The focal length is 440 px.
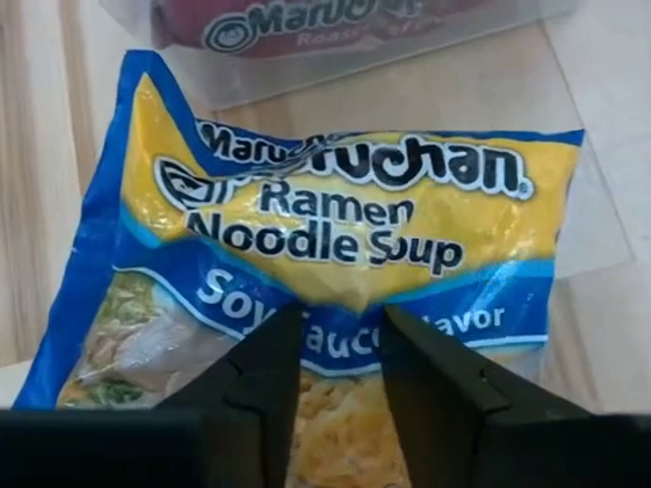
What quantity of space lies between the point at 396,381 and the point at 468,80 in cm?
11.0

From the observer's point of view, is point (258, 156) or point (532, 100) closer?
point (258, 156)

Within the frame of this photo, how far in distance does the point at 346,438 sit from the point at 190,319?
4.7 centimetres

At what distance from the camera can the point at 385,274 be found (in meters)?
0.099

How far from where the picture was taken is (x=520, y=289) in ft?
0.337

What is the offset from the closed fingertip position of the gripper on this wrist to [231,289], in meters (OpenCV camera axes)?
(-0.025, -0.009, -0.014)

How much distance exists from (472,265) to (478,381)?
4.0 cm

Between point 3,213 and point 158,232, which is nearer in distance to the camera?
point 158,232

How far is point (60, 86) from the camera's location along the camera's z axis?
0.551 feet

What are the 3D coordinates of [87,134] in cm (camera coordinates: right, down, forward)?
(-9.2, -4.2, 16.4)

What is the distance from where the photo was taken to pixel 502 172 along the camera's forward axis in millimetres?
106

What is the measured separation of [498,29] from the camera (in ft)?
0.511

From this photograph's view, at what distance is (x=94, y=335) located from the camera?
9.7 centimetres

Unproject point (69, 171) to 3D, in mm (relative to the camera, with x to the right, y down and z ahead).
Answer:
(-98, -28, 162)

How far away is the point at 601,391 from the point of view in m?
0.135

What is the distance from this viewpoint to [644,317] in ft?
0.450

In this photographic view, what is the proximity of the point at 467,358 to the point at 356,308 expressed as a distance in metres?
0.029

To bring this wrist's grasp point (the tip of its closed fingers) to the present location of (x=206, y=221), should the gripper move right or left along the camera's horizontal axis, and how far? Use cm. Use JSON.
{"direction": "left", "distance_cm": 3.0}

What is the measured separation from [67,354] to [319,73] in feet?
0.394

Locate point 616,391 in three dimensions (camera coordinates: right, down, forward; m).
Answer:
(0.086, 0.044, 0.135)

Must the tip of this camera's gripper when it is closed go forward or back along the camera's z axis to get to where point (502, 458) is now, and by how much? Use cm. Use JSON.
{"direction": "back", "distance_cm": 5.5}

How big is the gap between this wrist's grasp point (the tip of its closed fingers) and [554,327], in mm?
72

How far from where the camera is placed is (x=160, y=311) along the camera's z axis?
0.312 ft

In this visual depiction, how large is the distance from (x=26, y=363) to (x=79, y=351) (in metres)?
0.076

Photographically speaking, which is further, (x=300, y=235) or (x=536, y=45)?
(x=536, y=45)
